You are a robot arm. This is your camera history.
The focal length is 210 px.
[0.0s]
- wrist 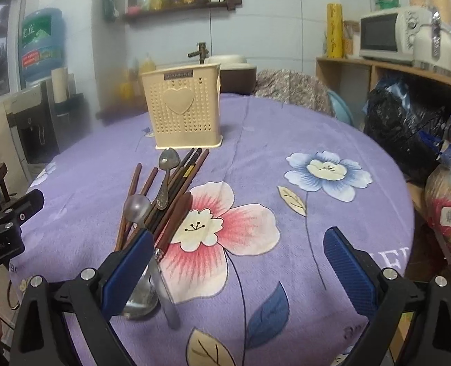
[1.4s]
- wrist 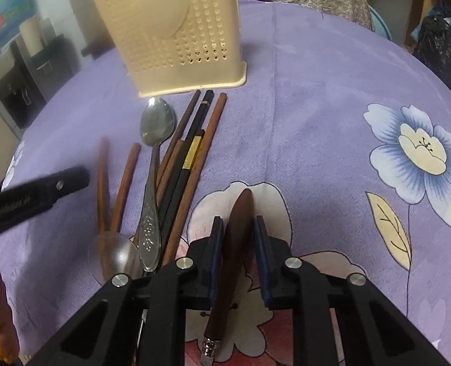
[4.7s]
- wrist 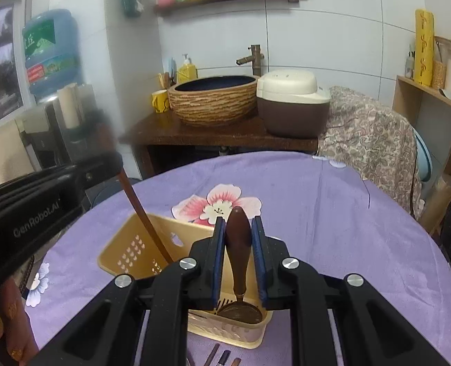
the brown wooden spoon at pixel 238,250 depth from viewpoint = 0.11 meters
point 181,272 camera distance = 0.07 meters
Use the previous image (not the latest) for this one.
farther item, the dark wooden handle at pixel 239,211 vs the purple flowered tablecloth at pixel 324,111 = the purple flowered tablecloth
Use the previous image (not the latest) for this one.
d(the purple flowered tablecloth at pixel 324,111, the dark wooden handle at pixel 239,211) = 0.12 meters
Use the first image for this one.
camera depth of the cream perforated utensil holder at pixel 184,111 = 0.36 meters
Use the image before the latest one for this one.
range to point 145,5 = 0.13 meters
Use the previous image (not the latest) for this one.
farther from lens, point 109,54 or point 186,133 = point 109,54
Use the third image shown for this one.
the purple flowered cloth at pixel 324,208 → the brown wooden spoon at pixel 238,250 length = 0.30 meters
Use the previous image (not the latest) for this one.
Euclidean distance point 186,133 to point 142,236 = 0.10 meters
